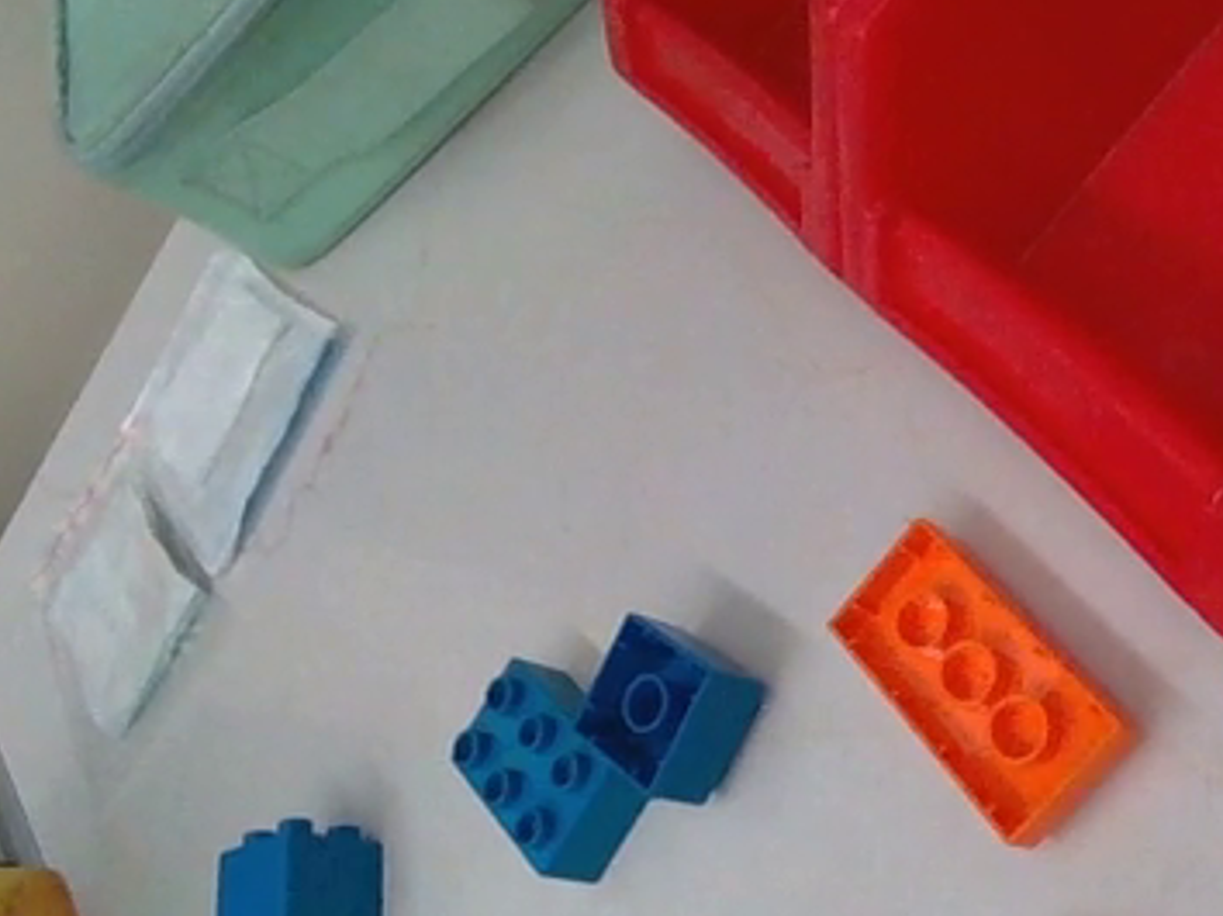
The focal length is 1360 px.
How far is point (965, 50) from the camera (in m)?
0.261
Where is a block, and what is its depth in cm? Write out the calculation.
Location: (986, 689)
Edge pixels: (920, 735), (1032, 628)
Apparent span = sqrt((1032 - 920)^2 + (735 - 628)^2) = 155 px
True span ≈ 3.1 cm
Distance from the camera = focal length * true span / apparent span = 1360 * 3.1 / 155 = 27.2 cm
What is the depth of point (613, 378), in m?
0.383
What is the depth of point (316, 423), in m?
0.473
